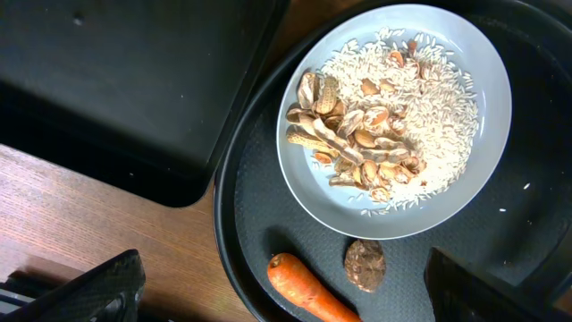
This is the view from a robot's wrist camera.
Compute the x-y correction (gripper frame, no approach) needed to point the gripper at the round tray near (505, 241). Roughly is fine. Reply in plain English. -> It's 22 cm right and 13 cm down.
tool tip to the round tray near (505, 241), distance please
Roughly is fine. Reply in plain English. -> 30 cm.
